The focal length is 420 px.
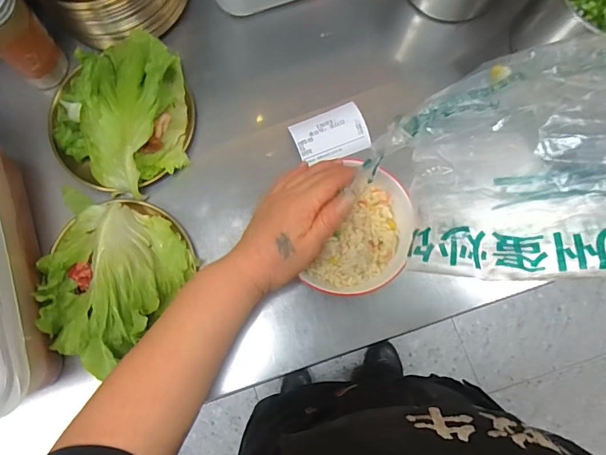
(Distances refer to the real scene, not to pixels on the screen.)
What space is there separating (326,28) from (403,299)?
36.4cm

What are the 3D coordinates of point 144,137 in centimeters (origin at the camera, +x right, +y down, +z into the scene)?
(-16.7, -9.3, 43.1)

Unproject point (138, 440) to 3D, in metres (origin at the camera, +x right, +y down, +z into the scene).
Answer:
(-0.115, 0.149, 0.266)

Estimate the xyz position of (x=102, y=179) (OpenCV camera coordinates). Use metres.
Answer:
(-0.222, -0.052, 0.443)

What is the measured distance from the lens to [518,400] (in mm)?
1239

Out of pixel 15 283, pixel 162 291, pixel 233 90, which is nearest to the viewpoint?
pixel 15 283

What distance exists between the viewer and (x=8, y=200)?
0.395m

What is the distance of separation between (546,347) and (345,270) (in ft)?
3.701

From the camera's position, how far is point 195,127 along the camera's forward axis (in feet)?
1.595

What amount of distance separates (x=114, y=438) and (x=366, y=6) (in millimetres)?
557

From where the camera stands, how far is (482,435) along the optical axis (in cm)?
23.5

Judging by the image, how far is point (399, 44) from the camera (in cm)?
59.3

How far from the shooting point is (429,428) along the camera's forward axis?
239 mm

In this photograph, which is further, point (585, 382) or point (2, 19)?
point (585, 382)

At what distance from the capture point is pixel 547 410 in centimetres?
123.9

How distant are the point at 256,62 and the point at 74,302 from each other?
0.392 m

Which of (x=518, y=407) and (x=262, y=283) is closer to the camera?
(x=262, y=283)

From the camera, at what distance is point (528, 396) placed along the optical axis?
4.093ft

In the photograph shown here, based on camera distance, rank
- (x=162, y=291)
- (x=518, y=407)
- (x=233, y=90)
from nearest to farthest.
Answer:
(x=162, y=291), (x=233, y=90), (x=518, y=407)

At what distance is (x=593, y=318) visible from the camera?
1323mm

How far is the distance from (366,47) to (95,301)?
470 millimetres

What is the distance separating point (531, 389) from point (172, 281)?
1.203 meters

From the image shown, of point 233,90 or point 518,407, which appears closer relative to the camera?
point 233,90
